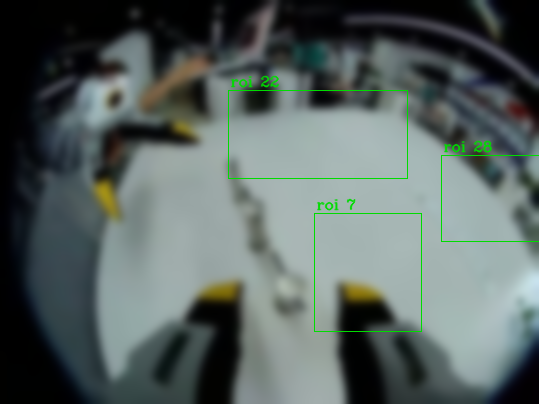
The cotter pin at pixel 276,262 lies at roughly 19 centimetres from the camera.
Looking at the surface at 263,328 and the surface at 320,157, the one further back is the surface at 320,157.
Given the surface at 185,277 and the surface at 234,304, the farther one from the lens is the surface at 185,277.
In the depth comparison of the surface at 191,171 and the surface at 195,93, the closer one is the surface at 191,171.
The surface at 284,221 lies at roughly 23 centimetres from the camera.
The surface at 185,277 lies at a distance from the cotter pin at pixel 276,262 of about 11 centimetres.
